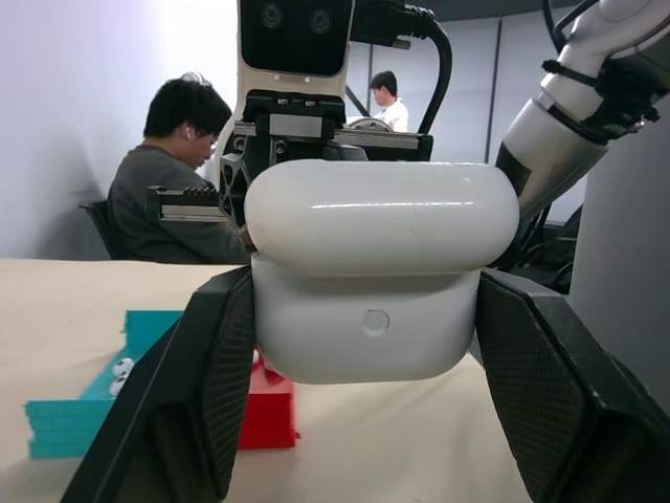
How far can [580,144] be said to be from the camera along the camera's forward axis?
0.291m

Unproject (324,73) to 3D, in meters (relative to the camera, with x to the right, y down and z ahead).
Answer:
(-0.003, -0.068, 0.155)

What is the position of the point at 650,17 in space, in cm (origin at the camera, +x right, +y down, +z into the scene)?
(18.7, -13.8, 23.9)

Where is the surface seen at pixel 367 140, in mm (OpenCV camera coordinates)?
(14, -45, 167)

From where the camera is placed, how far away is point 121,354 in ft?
1.256

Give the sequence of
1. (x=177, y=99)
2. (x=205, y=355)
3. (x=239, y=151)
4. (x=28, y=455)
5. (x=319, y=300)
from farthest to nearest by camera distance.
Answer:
(x=177, y=99) > (x=28, y=455) > (x=239, y=151) > (x=319, y=300) > (x=205, y=355)

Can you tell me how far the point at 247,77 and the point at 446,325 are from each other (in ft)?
0.384

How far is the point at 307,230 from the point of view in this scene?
0.075 meters

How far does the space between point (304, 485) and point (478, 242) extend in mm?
220

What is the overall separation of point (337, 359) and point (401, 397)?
0.919 feet

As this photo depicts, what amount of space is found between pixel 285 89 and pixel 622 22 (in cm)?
23.4

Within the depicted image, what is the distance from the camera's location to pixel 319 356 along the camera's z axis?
0.289 feet

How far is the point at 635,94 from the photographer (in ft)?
0.859

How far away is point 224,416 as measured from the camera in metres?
0.068

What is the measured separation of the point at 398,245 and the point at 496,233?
1.9cm

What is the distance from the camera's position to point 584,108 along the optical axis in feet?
0.913

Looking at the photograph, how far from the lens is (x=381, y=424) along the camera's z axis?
1.002 ft

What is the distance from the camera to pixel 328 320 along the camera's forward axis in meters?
0.086

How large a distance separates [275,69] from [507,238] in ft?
0.362

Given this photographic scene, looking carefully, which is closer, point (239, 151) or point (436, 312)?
point (436, 312)

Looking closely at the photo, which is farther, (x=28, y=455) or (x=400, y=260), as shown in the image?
(x=28, y=455)

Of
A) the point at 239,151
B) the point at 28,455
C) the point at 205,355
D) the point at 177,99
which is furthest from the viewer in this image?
the point at 177,99

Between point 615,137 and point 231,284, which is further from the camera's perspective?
point 615,137
